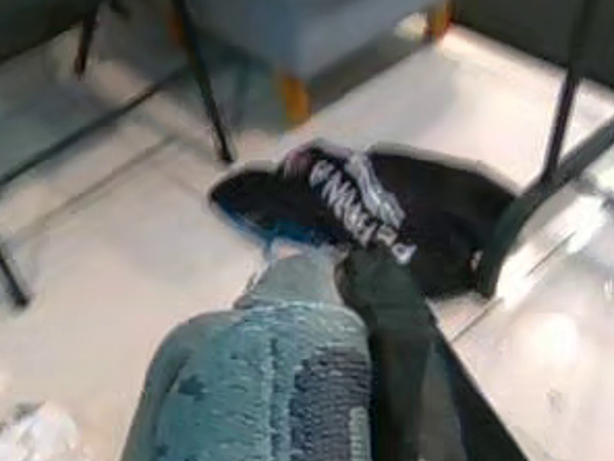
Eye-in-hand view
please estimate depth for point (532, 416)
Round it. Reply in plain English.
The range from the camera to point (532, 416) is 0.97 m.
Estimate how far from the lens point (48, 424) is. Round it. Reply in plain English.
Judging by eye, point (48, 424) is 0.94 m from the camera.
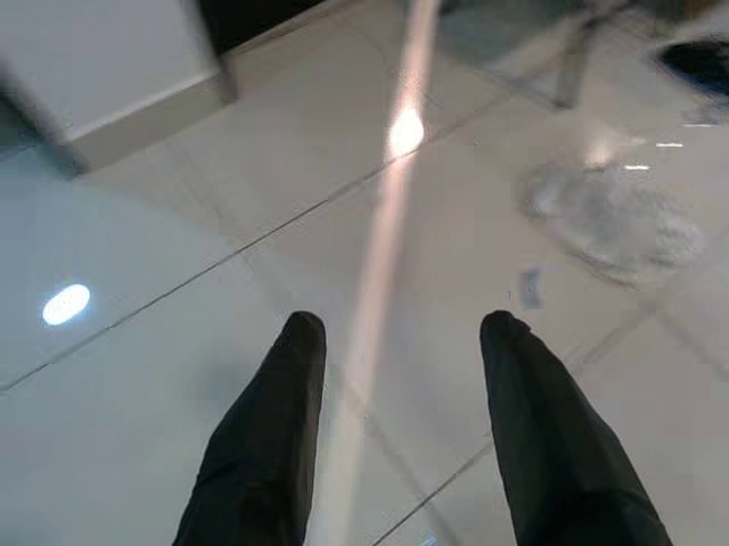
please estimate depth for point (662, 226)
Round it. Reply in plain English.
The range from the camera to point (662, 226) is 0.89 m.
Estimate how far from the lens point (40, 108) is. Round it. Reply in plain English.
Judging by eye, point (40, 108) is 0.83 m from the camera.
